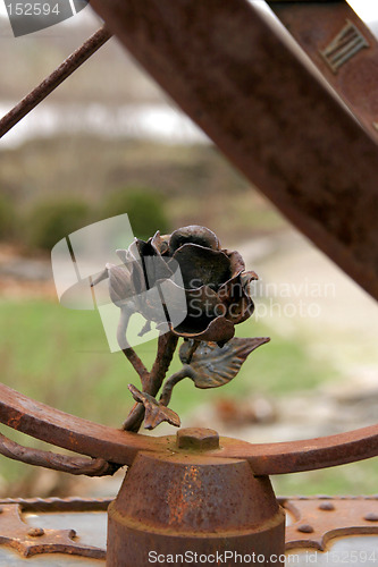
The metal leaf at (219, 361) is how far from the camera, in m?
About 0.717 m
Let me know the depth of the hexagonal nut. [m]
About 0.709 m
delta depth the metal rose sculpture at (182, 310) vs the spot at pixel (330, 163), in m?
About 0.304 m
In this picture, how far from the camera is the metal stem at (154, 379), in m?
About 0.716 m
